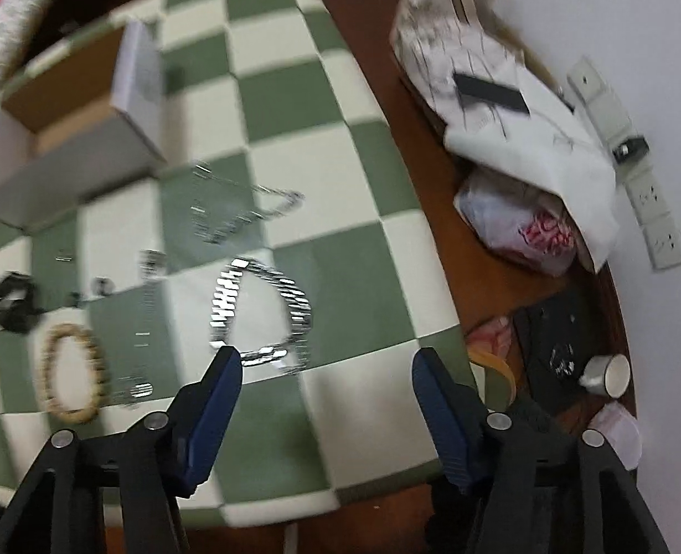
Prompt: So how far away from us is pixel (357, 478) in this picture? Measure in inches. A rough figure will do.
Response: Pixel (357, 478) is at a depth of 7 in.

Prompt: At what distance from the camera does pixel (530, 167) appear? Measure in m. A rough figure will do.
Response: Pixel (530, 167) lies at roughly 0.44 m from the camera.

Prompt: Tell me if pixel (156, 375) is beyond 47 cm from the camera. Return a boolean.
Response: false

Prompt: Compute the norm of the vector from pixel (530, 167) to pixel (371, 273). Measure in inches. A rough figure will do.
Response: The distance of pixel (530, 167) from pixel (371, 273) is about 15 in.

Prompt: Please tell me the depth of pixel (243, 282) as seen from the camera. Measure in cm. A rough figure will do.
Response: In this image, the depth of pixel (243, 282) is roughly 21 cm.

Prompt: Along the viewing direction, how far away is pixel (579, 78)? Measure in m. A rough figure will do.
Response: Pixel (579, 78) appears at a camera distance of 0.48 m.

